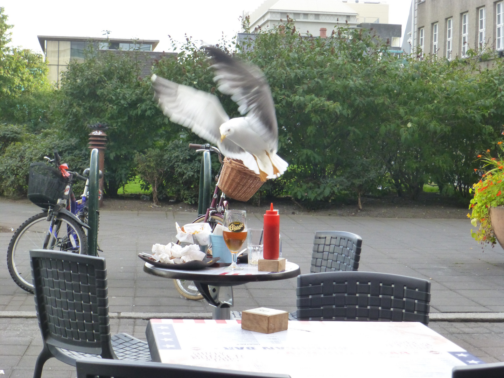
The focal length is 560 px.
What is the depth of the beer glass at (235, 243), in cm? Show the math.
Opposite edges: (234, 209), (234, 269)
True size ≈ 31.9 cm
Size in the image = 269 − 209 = 60 px
Depth = focal length × true size ÷ size in the image = 560 × 31.9 ÷ 60 = 297.7 cm
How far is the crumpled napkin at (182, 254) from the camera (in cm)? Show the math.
Opposite edges: (151, 255), (205, 255)
True size ≈ 27.9 cm
Size in the image = 205 − 151 = 54 px
Depth = focal length × true size ÷ size in the image = 560 × 27.9 ÷ 54 = 289.3 cm
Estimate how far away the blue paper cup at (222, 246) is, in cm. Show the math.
Opposite edges: (210, 234), (231, 263)
True size ≈ 19.5 cm
Size in the image = √((231 − 210)² + (263 − 234)²) = 36 px
Depth = focal length × true size ÷ size in the image = 560 × 19.5 ÷ 36 = 303.3 cm
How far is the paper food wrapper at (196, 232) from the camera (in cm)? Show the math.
Opposite edges: (176, 228), (211, 229)
True size ≈ 19.7 cm
Size in the image = √((211 − 176)² + (229 − 228)²) = 35 px
Depth = focal length × true size ÷ size in the image = 560 × 19.7 ÷ 35 = 315.2 cm
